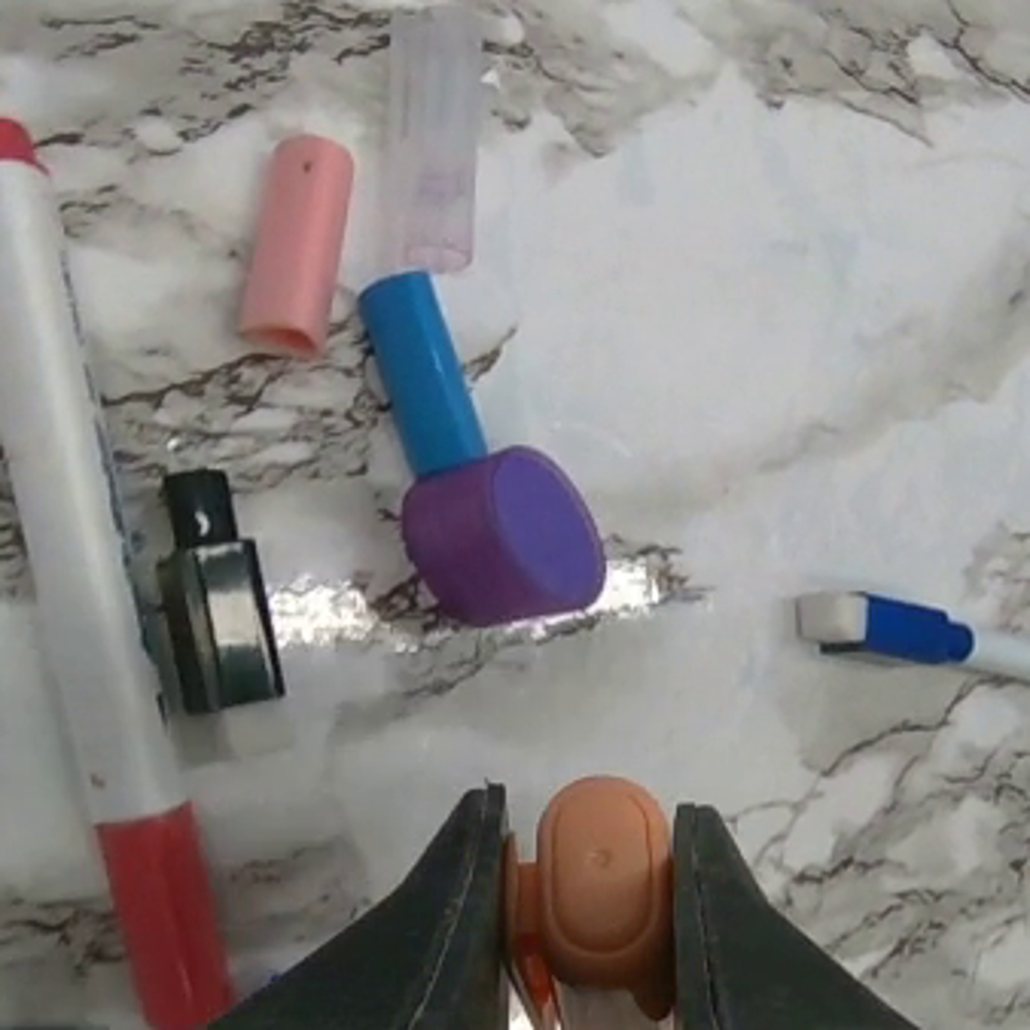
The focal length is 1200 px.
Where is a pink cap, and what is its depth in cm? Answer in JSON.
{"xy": [312, 175], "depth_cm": 17.5}
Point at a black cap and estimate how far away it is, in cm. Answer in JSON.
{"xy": [196, 495], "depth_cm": 16.4}
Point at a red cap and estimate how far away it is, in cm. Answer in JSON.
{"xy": [153, 863], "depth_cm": 16.1}
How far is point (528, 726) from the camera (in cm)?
20.3
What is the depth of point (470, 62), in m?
0.19
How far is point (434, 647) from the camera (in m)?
0.19
